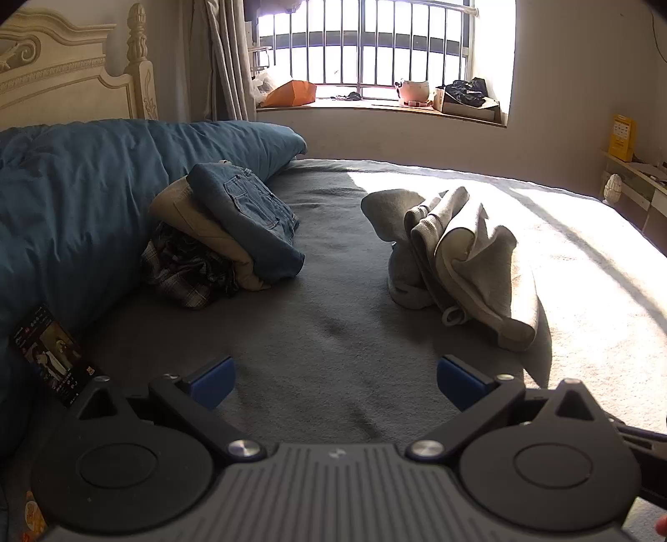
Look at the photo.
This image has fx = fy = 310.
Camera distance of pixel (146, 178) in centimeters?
48.6
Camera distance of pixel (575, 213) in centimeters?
77.6
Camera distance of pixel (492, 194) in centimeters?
85.5
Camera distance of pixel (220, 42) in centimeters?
119.5
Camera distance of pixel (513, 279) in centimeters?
40.1
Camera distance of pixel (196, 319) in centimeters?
43.6
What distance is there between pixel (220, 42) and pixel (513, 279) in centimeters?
174.7
